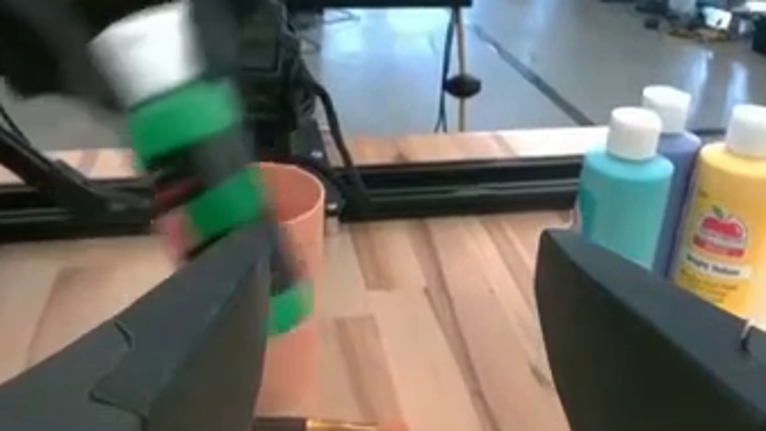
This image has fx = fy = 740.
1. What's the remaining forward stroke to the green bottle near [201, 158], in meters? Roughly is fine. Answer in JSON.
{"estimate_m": 0.09}
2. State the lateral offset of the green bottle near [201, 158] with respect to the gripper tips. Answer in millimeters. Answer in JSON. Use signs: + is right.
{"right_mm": -49}
